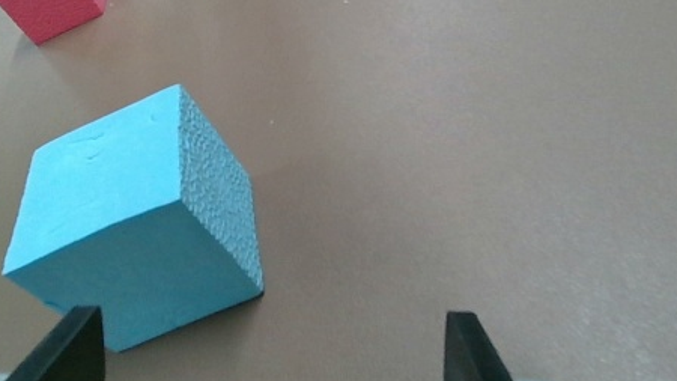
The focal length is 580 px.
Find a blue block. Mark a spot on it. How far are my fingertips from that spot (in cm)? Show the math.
Where the fingertips would meet: at (279, 323), depth ≈ 16.4 cm
Blue block: at (136, 220), depth ≈ 17.2 cm
Forward = object depth - fingertip depth = 17.2 - 16.4 = 0.8 cm
Right of the fingertips ≈ -4.3 cm
Down from the fingertips ≈ -2.7 cm
Distance = sqrt(forward^2 + right^2 + down^2) = sqrt(0.8^2 + (-4.3)^2 + (-2.7)^2) = 5.1 cm
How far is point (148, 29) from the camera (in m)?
0.38
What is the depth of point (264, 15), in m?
0.34
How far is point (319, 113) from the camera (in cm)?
26.3
